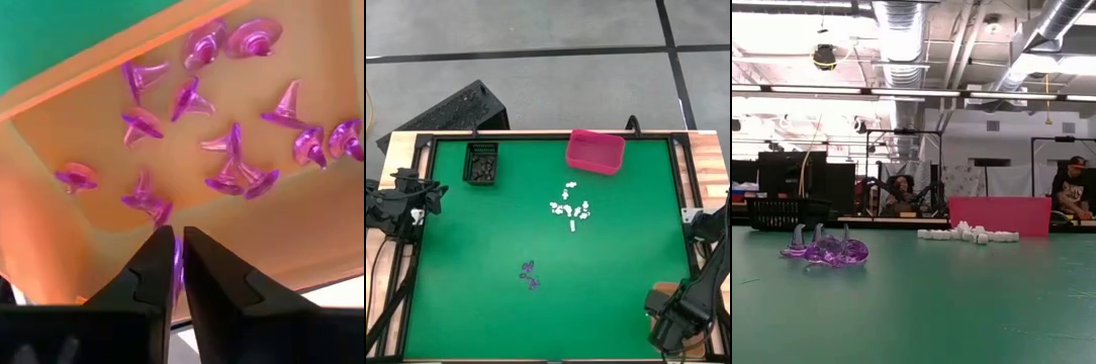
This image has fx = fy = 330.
By how much, and which way, is the orange bin located at column 25, row 203 off to the side of the gripper?
=> 3 in left.
tcp to the orange bin located at column 25, row 203 along the approach axis, how far
=> Roughly 3 in.
